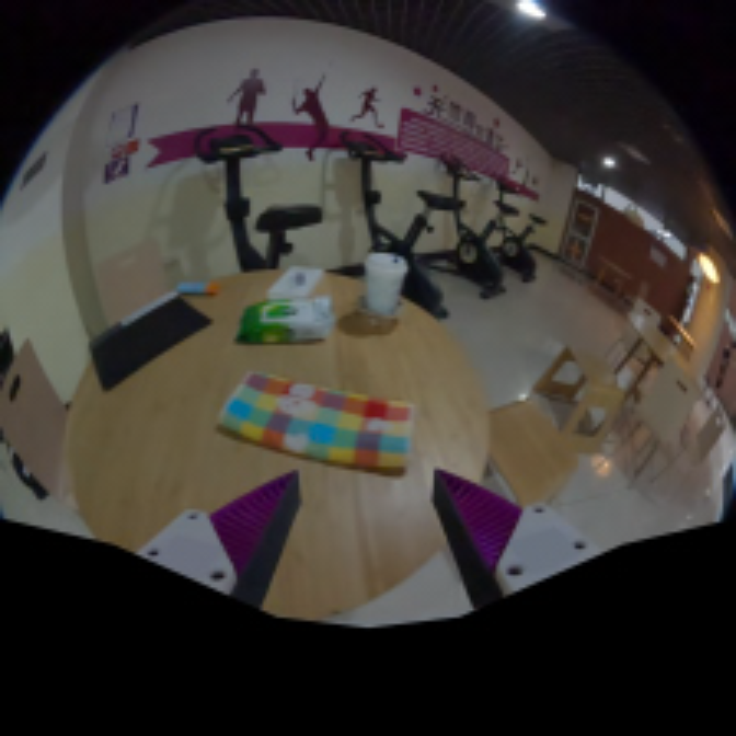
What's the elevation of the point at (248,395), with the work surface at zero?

22 mm.

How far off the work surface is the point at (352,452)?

21 mm.

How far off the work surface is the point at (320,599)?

0 mm.

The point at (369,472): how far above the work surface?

0 mm.

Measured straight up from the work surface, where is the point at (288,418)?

19 mm.

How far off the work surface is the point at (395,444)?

26 mm.

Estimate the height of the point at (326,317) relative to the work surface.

42 mm.

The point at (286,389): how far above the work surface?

19 mm.

